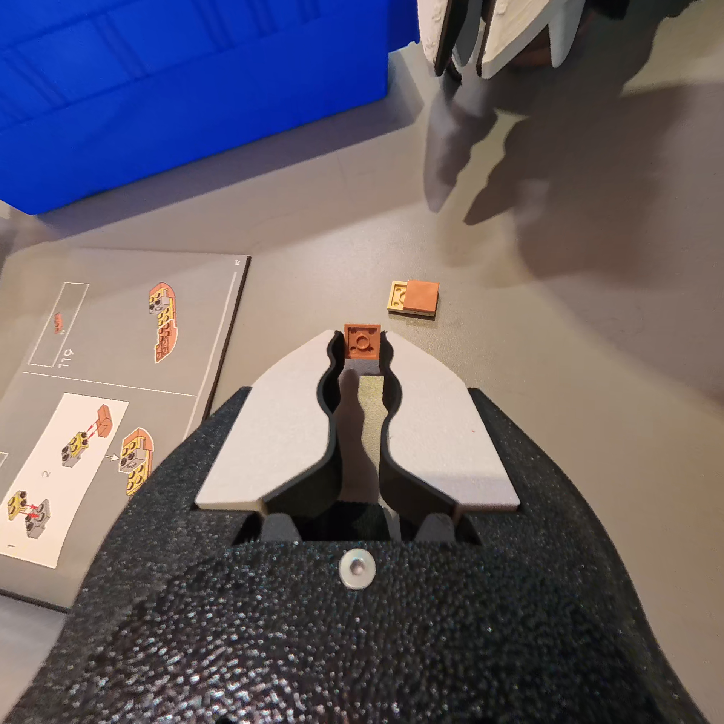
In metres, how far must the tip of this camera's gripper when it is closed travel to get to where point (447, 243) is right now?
0.076

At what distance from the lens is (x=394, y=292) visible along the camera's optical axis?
160 millimetres

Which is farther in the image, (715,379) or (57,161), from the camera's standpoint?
(57,161)

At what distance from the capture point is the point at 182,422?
0.154 metres

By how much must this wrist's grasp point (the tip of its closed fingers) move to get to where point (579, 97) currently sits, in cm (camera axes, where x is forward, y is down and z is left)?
(4.0, -14.8, -13.1)

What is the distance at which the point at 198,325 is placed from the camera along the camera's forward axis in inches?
6.77

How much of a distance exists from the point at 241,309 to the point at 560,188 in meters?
0.190

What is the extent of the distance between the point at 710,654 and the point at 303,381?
0.171m

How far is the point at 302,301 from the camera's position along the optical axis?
0.555 ft

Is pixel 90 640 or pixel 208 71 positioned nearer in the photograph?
pixel 90 640

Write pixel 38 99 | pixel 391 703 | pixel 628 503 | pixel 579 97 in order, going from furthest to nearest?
pixel 579 97, pixel 38 99, pixel 628 503, pixel 391 703

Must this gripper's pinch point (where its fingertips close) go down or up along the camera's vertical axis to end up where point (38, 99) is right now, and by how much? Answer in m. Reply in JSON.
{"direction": "up", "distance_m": 0.124}

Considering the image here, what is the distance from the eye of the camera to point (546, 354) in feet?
0.470

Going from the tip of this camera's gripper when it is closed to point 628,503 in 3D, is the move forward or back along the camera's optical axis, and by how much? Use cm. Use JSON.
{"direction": "back", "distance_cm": 2.0}

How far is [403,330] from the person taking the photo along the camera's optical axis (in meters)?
0.157

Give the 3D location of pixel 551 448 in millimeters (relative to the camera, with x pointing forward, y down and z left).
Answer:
(132, 37, -82)

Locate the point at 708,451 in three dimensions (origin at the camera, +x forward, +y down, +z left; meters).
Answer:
(0.124, 0.037, -0.141)

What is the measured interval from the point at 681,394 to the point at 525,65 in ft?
0.703

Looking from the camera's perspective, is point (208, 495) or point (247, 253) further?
point (247, 253)

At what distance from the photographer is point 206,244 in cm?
19.0

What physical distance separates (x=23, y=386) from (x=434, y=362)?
0.757 feet

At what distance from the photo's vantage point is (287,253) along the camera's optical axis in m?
0.180

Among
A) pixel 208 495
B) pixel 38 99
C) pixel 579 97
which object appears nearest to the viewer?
pixel 208 495

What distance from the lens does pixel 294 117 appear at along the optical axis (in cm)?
20.0

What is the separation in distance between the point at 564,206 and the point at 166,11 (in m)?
0.214

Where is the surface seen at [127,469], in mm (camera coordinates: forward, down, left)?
(148, 52, 114)

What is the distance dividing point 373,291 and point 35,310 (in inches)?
8.50
